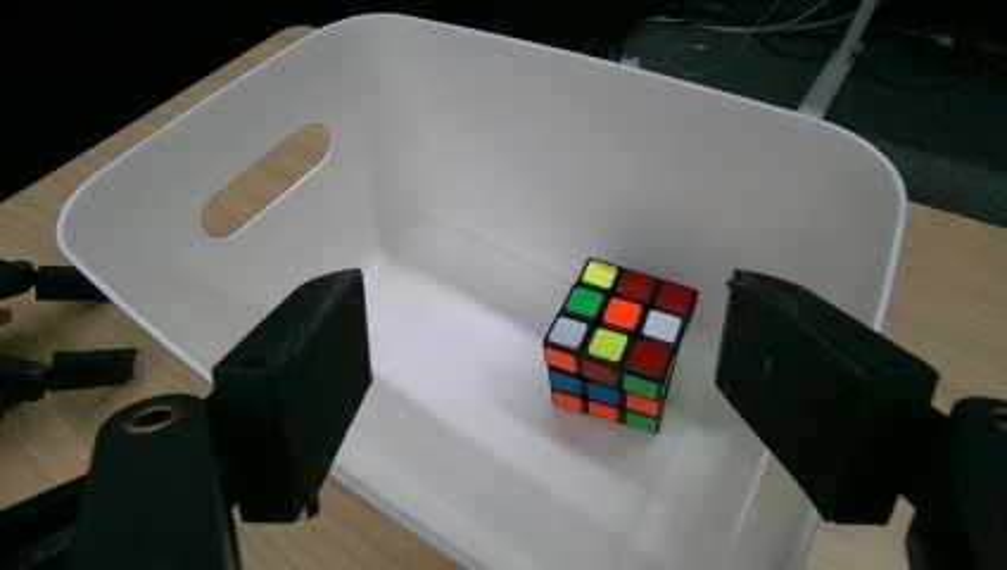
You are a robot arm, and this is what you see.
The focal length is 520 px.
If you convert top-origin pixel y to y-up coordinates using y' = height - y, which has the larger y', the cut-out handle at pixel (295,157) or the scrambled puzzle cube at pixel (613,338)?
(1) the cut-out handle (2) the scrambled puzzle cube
(1)

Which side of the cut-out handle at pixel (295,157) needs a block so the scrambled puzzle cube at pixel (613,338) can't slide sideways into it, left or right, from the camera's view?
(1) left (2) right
(2)

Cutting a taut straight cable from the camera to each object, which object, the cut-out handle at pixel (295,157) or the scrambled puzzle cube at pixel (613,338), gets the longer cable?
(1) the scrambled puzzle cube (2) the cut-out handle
(2)

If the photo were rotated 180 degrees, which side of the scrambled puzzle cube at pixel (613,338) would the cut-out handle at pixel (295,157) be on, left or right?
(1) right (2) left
(1)

